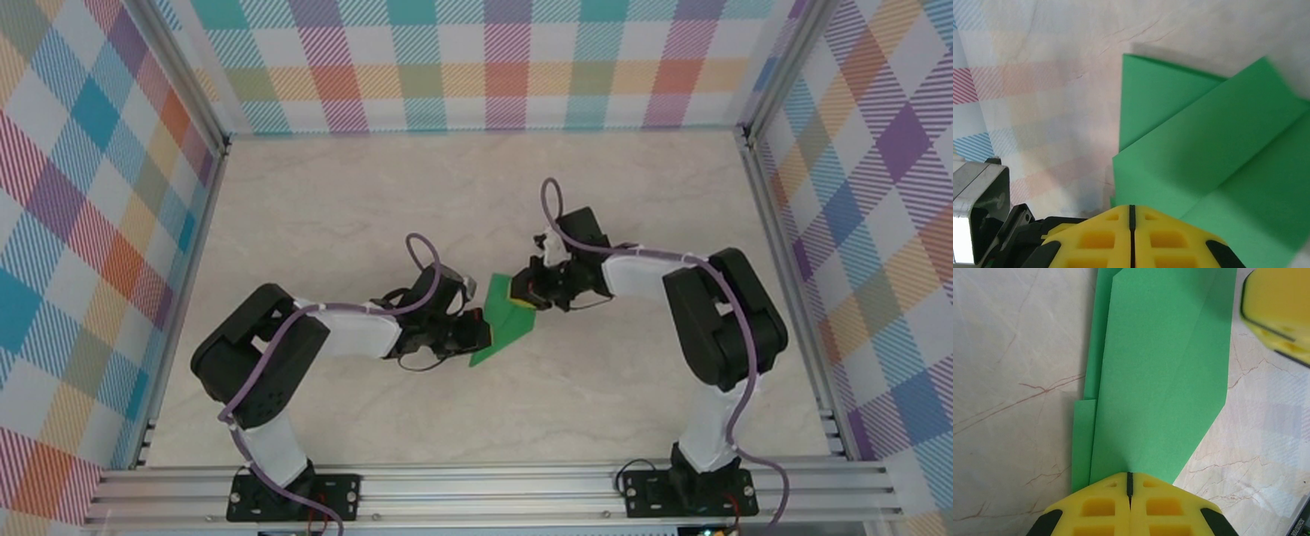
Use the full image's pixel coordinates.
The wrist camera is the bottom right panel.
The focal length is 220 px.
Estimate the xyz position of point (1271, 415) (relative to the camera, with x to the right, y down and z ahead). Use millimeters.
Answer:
(131, 11, 199)

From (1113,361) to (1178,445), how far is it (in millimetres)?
59

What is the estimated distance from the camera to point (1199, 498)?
68mm

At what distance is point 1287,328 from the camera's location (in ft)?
0.23

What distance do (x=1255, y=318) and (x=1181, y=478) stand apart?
87mm

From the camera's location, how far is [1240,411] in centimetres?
15.7

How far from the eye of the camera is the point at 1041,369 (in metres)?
0.07

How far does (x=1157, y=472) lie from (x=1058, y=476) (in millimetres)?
51

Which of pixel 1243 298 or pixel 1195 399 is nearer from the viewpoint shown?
pixel 1243 298

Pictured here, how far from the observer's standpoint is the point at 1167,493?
0.07 meters

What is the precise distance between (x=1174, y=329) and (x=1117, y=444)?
0.187 ft

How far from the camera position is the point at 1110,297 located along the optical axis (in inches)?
3.03

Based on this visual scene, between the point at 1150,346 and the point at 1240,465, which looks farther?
the point at 1240,465

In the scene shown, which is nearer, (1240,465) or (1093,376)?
(1093,376)

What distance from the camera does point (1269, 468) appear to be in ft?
0.71

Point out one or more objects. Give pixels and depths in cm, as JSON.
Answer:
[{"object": "paper", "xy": [1159, 379], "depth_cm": 9.8}]

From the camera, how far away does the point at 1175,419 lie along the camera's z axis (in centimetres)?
10.9

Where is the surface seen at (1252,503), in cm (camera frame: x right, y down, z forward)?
(11.6, 9.4, 20.2)
